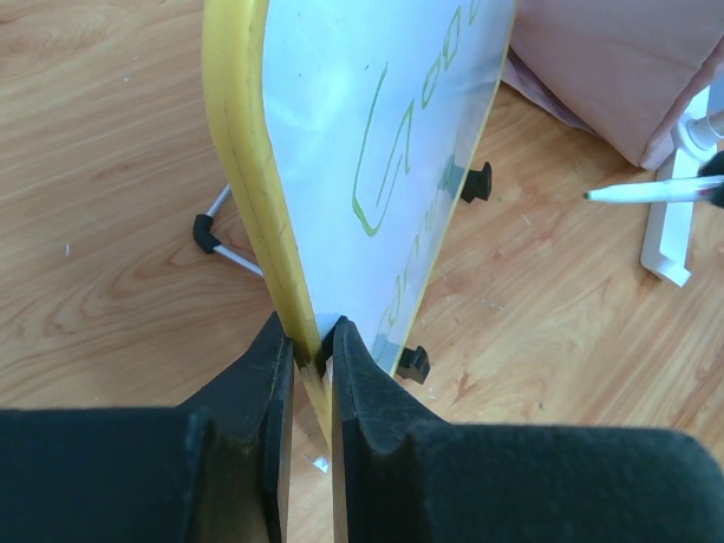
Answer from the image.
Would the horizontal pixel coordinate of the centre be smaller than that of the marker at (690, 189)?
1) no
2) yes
2) yes
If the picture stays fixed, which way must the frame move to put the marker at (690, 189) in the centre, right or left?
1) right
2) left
1) right
